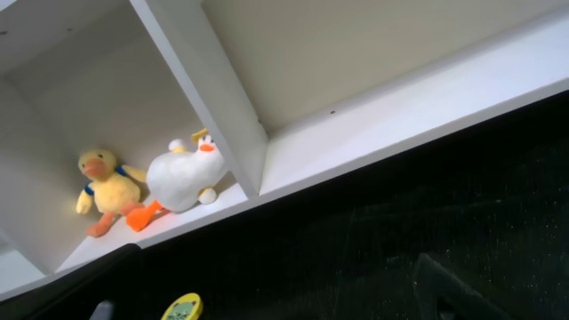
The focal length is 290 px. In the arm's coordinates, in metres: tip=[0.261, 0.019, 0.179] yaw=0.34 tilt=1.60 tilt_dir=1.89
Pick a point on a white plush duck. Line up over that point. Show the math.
White plush duck: pixel (184, 173)
Where the gripper would land: below the image
Offset right in the image: about -0.150 m
Offset up in the image: about 0.227 m
Image right, in the arm's axes = (cos(yaw), sin(yaw)) = (cos(0.34), sin(0.34)) = (0.943, 0.333)
Image up, in the arm's axes = (-sin(yaw), cos(yaw)) = (-0.333, 0.943)
Move = offset right * image right + offset up * image up = -0.150 * (0.943, 0.333) + 0.227 * (-0.333, 0.943) = (-0.217, 0.164) m
Target = tip + move = (0.261, 0.019) + (-0.217, 0.164) = (0.044, 0.183) m
Length of the move = sqrt((-0.217)^2 + 0.164^2) = 0.272 m
Already lined up (within 0.02 m)? 0.272 >= 0.02, so no
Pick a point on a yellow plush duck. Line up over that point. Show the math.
Yellow plush duck: pixel (113, 190)
Where the gripper would land: below the image
Offset right in the image: about -0.309 m
Offset up in the image: about 0.298 m
Image right, in the arm's axes = (cos(yaw), sin(yaw)) = (cos(0.34), sin(0.34)) = (0.943, 0.333)
Image up, in the arm's axes = (-sin(yaw), cos(yaw)) = (-0.333, 0.943)
Move = offset right * image right + offset up * image up = -0.309 * (0.943, 0.333) + 0.298 * (-0.333, 0.943) = (-0.391, 0.178) m
Target = tip + move = (0.261, 0.019) + (-0.391, 0.178) = (-0.130, 0.197) m
Length of the move = sqrt((-0.391)^2 + 0.178^2) = 0.430 m
Already lined up (within 0.02 m)? 0.430 >= 0.02, so no
